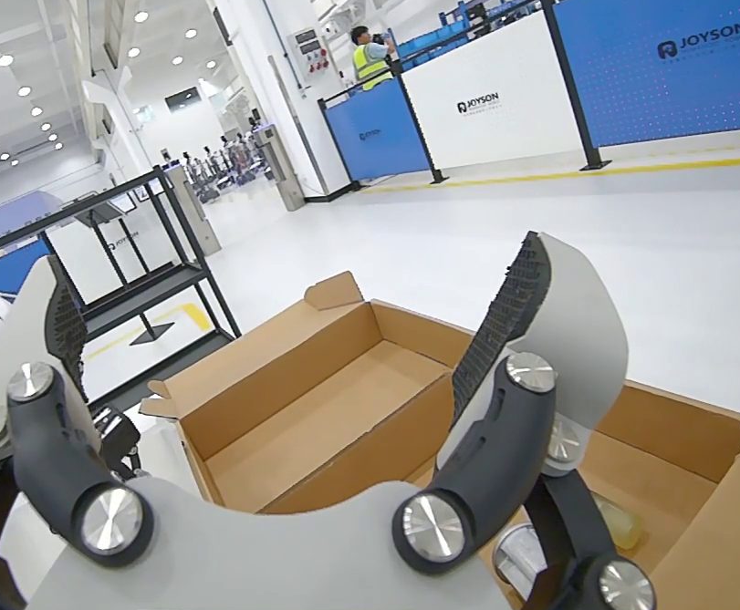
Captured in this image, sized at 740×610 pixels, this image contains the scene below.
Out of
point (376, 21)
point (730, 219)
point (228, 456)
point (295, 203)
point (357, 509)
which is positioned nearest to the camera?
point (357, 509)

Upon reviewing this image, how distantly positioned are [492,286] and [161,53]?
18.570 ft

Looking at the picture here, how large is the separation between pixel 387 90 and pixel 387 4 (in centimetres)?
283.9

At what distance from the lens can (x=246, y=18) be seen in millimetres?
3427

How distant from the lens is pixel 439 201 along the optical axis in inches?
137.76

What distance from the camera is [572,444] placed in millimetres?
90

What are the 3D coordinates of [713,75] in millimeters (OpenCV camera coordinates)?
(1741, -1146, 2296)

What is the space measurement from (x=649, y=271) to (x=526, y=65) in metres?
1.830

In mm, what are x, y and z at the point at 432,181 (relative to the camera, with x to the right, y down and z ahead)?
(524, -1107, 4117)

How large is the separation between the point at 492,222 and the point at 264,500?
2529 mm

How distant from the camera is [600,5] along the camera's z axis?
2429 mm

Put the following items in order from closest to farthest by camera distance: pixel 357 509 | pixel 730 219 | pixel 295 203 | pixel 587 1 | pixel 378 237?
pixel 357 509 → pixel 730 219 → pixel 587 1 → pixel 378 237 → pixel 295 203

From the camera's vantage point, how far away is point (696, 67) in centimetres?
232.1

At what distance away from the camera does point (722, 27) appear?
2.129 metres

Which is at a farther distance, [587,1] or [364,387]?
[587,1]

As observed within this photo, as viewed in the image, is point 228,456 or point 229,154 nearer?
point 228,456

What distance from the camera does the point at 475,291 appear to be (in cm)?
216.8

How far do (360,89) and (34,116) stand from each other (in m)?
4.909

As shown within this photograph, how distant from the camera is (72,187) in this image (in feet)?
16.700

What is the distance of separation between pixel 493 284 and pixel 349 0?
5.284m

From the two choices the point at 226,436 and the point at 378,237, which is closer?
the point at 226,436

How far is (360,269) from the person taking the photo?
285.9cm

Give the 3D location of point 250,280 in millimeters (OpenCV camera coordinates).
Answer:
(-995, -164, 3452)
